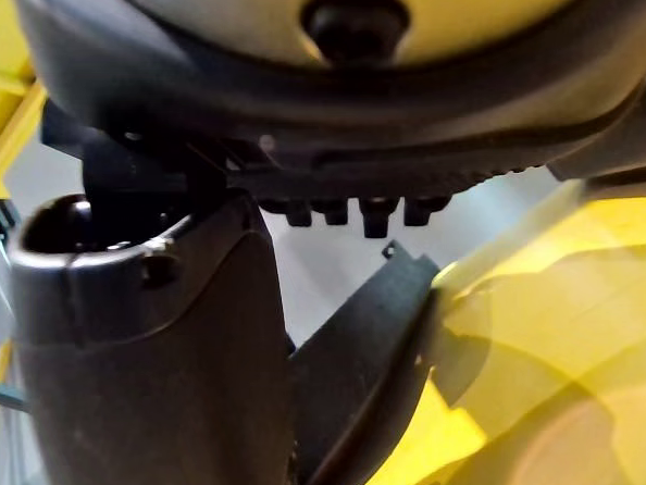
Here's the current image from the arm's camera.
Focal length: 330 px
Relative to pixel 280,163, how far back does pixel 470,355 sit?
6.4 cm
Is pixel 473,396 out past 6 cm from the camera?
Yes
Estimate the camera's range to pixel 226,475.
5.7 cm
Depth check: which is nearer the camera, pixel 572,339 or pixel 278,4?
Pixel 278,4
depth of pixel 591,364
9.6 cm
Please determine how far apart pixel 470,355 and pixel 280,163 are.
10.7 cm
